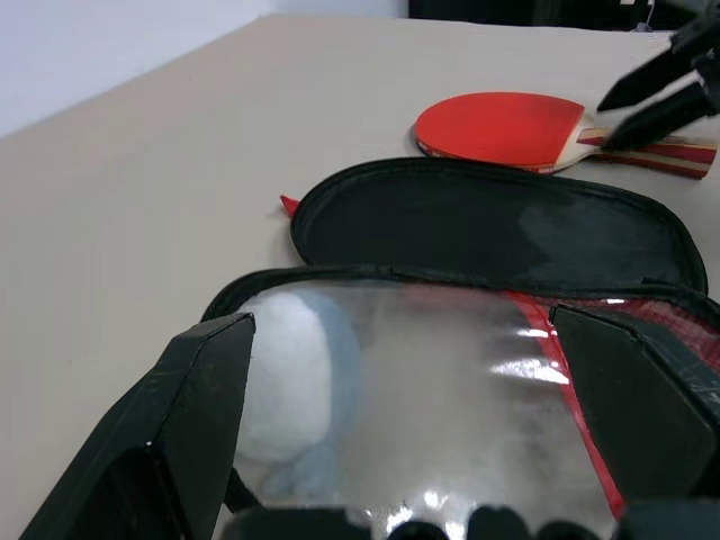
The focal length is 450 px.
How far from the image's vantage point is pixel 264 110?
1.535ft

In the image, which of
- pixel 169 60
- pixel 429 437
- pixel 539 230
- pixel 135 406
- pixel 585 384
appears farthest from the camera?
pixel 169 60

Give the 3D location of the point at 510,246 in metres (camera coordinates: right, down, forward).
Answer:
(0.099, -0.018, 0.292)

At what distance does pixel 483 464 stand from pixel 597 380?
0.127m

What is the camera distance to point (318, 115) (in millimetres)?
451

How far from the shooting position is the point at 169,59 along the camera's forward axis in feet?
2.232

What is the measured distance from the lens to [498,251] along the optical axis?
11.37 inches

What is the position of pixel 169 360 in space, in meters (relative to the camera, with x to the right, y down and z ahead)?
(-0.031, 0.014, 0.072)

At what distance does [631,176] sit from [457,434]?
0.910 ft

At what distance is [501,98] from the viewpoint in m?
0.450

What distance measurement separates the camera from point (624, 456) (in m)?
0.076

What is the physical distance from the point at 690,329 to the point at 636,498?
20.1cm

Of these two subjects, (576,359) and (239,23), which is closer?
(576,359)

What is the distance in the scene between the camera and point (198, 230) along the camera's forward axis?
32.8 cm

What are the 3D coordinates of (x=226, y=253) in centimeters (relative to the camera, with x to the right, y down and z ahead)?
(-9.2, -1.5, 30.7)

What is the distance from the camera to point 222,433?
0.255ft

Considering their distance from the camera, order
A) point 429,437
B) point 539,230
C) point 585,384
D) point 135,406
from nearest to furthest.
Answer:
point 135,406
point 585,384
point 429,437
point 539,230

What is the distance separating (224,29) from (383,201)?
0.606 m

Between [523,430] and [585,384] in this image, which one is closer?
[585,384]

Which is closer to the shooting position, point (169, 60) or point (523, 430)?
point (523, 430)

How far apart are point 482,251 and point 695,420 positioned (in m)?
0.233

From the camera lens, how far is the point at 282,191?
0.354m

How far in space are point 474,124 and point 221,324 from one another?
38.2cm
